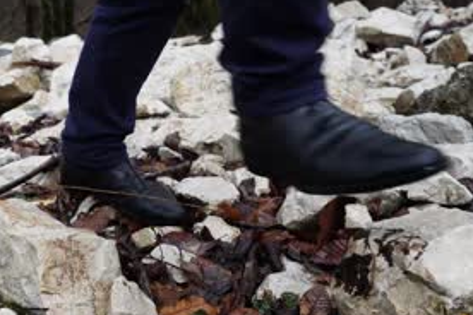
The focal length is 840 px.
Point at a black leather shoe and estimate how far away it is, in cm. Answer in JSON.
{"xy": [333, 153], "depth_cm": 103.4}
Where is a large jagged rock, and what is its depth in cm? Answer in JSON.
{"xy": [65, 279], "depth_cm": 121.1}
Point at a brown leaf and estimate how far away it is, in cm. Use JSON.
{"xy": [187, 310], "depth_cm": 125.0}
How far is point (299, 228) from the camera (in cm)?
141.0
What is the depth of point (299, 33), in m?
1.03
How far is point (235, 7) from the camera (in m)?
1.04
